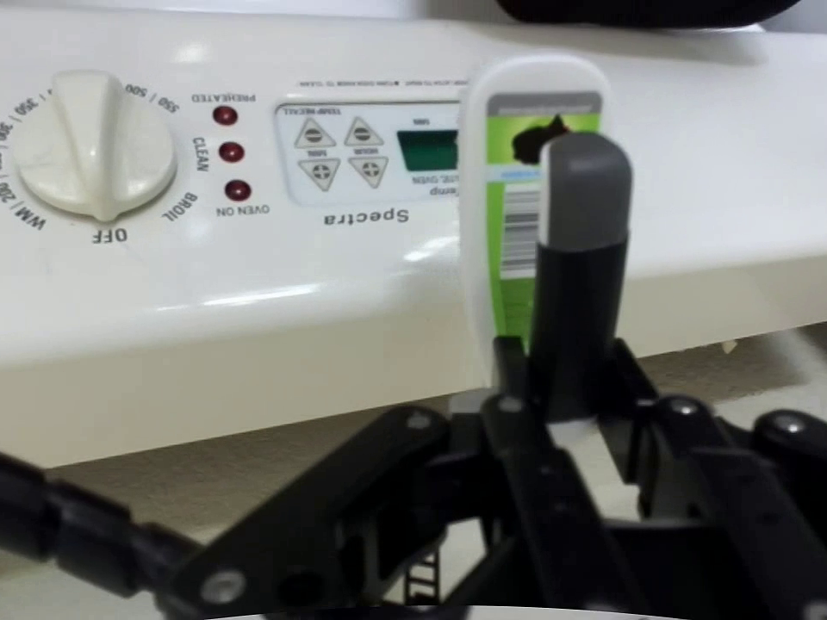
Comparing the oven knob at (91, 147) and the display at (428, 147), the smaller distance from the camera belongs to the oven knob.
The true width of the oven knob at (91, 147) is 0.049 m.
